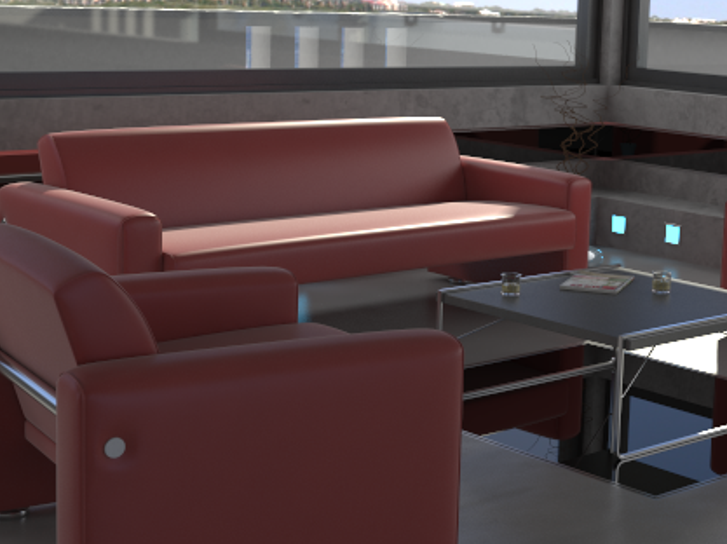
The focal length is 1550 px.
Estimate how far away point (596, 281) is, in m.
6.14
